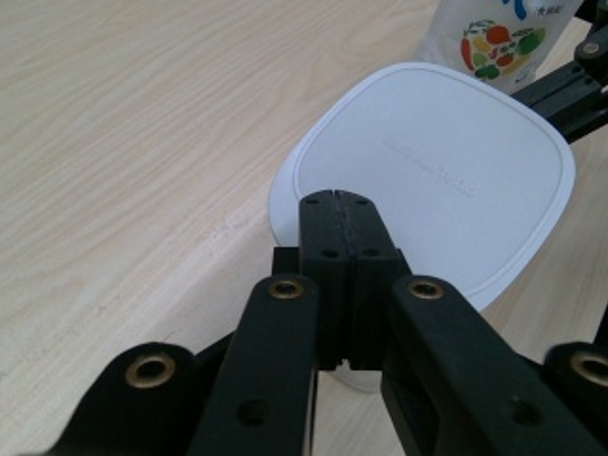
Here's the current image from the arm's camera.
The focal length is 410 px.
Between the point at (293, 390) and the point at (198, 179), the greater distance from the camera belongs to the point at (198, 179).
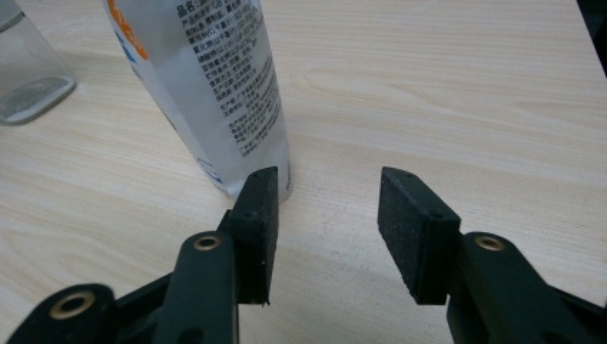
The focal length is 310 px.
Between the point at (464, 92) and the point at (49, 275), the greater distance from the camera belongs to the point at (464, 92).
